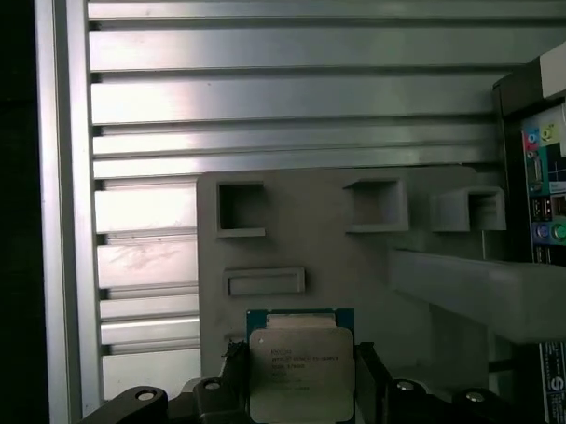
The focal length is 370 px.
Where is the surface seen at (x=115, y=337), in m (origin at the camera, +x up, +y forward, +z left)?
(-0.091, 0.264, 0.121)

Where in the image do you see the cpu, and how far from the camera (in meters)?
[301, 371], 0.149 meters

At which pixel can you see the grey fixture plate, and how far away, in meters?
(289, 226), 0.274 meters

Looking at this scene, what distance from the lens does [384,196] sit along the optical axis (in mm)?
267

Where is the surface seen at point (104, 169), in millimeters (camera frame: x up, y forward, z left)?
(31, 268, 131)

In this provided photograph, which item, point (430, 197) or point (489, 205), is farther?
point (430, 197)

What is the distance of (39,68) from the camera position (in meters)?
0.27

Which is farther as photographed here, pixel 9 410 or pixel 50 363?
pixel 9 410

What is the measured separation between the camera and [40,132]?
26.4cm

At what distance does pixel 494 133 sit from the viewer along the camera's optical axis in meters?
0.30

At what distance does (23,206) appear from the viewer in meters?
1.03

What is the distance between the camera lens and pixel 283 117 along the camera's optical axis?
0.28m

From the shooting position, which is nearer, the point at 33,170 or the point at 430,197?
the point at 430,197

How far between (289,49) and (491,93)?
16.8 centimetres

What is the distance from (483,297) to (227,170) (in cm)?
18.6

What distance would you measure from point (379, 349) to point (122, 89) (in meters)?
0.27

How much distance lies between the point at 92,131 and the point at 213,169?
0.09 m

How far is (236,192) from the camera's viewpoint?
0.27 metres

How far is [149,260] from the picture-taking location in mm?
269
